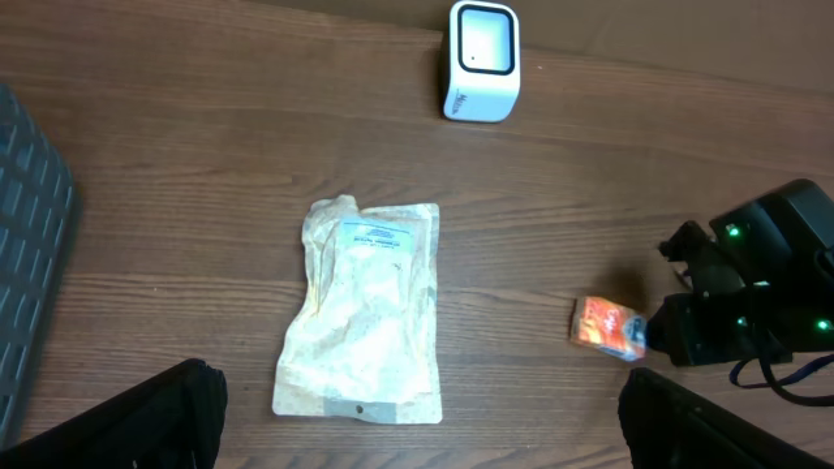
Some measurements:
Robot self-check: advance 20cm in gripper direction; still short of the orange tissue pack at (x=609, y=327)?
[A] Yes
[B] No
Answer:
A
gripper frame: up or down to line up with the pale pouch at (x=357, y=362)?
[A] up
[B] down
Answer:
B
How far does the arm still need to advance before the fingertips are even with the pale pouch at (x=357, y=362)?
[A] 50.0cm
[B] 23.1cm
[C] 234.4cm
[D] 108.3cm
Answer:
B
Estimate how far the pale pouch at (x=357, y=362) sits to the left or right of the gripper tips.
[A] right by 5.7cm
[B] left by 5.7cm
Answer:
B
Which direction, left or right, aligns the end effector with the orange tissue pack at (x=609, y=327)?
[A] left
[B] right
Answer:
B
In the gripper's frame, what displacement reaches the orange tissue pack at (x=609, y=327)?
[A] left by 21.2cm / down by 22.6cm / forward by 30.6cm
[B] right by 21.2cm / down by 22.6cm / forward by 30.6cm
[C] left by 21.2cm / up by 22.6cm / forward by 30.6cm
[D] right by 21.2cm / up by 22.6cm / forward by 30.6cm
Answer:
B
